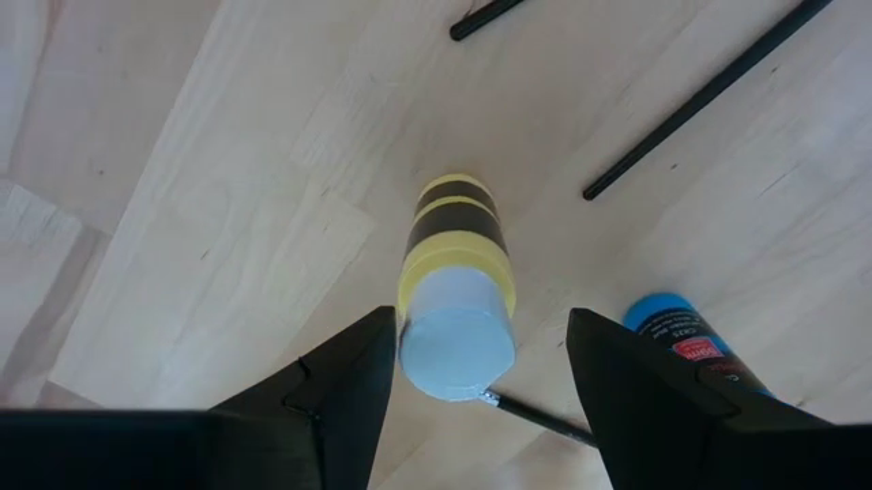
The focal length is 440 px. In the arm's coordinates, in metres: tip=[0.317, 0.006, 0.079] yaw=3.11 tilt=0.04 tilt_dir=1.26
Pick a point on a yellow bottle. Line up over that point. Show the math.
Yellow bottle: at (455, 289)
Going straight down, the gripper lands at: (480, 326)
Gap right in the image ≈ -0.006 m
Gap up in the image ≈ 0.012 m
Image right, in the arm's axes = (cos(yaw), sin(yaw)) = (cos(3.11), sin(3.11)) = (-1.000, 0.032)
Image up, in the arm's axes = (-sin(yaw), cos(yaw)) = (-0.032, -1.000)
Move = gap right × image right + gap up × image up = -0.006 × (-1.000, 0.032) + 0.012 × (-0.032, -1.000) = (0.006, -0.012) m
Goal = tip + move = (0.317, 0.006) + (0.006, -0.012) = (0.323, -0.006) m
Distance to move = √(0.006² + (-0.012)²) = 0.013 m
Lined up already (within 0.02 m)? 0.013 < 0.02, so yes
